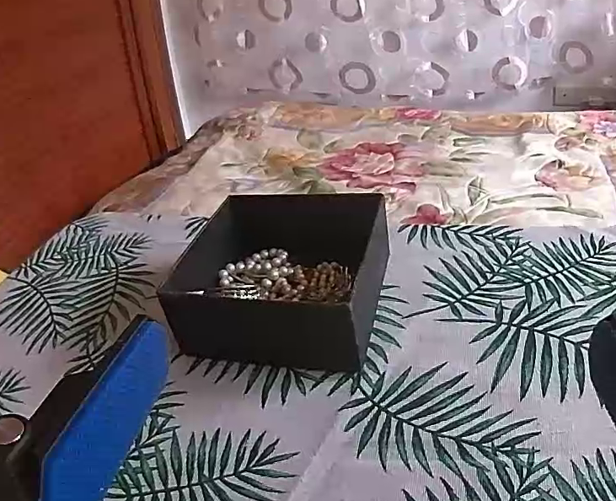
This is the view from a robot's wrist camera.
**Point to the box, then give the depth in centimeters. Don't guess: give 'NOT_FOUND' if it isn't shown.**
column 273, row 325, 30.8 cm

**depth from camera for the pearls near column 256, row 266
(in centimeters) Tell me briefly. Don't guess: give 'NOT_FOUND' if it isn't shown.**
It's 40.0 cm away.

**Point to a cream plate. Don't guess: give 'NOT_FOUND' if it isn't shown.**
NOT_FOUND

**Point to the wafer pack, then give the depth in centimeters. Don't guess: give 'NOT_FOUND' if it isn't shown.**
NOT_FOUND

